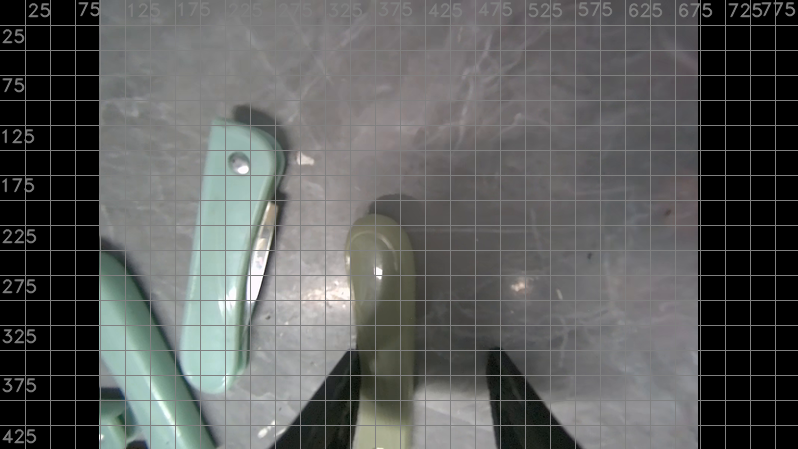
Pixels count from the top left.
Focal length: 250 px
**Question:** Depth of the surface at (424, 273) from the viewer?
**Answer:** 93 millimetres

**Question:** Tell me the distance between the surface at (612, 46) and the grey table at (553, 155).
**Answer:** 33 millimetres

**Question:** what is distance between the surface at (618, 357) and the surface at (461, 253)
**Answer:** 70 millimetres

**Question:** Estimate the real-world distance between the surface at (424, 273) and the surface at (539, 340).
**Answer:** 49 millimetres

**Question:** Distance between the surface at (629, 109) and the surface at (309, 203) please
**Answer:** 108 millimetres

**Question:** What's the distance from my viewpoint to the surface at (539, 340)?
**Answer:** 92 millimetres

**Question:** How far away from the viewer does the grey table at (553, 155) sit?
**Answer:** 78 millimetres

